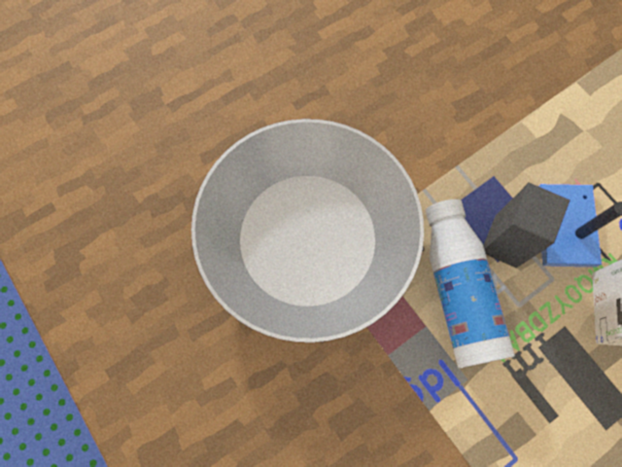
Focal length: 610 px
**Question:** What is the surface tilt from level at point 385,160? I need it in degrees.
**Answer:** 55°.

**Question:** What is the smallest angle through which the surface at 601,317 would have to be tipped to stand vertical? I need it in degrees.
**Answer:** 0°.

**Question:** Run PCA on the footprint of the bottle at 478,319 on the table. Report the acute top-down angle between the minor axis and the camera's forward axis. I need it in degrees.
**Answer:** 79°.

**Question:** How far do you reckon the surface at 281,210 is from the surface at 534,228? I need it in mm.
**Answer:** 201 millimeters.

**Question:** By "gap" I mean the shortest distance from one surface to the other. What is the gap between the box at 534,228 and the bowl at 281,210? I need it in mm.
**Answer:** 57 millimeters.

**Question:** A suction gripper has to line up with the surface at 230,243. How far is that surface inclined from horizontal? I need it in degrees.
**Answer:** 52°.

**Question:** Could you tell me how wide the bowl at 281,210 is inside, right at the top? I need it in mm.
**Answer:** 173 millimeters.

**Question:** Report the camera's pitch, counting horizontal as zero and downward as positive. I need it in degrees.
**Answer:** 74°.

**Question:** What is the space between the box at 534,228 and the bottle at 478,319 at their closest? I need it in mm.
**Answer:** 5 millimeters.

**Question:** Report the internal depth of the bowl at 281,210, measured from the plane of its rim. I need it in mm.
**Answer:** 41 millimeters.

